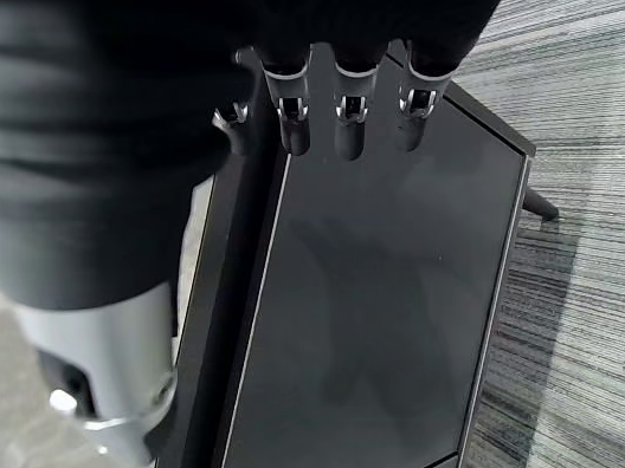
[request] Compute the depth of point (319, 403) in camera coordinates. Use inches. Leave out the unit.
[reply] 11.7
[request] So is point (425, 62) further from the camera than 9.8 inches, would you say? Reply YES or NO.
[reply] NO
[request] I'm trying to tell which is farther from the camera, point (24, 84) or point (566, 327).
[reply] point (566, 327)
[request] I want the one farther from the camera, point (181, 348) or point (250, 10).
[reply] point (181, 348)
[request] For this image, determine the depth of point (100, 356). Use inches. Leave out the unit.
[reply] 2.9
